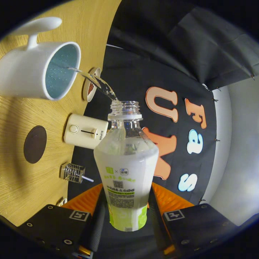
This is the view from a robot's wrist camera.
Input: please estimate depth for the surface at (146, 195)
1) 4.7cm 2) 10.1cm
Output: 2)
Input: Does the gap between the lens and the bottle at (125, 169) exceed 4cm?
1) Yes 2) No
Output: 1)
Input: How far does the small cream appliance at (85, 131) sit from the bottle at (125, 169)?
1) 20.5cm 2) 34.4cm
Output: 2)
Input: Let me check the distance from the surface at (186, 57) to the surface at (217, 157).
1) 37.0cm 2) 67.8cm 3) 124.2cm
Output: 3)
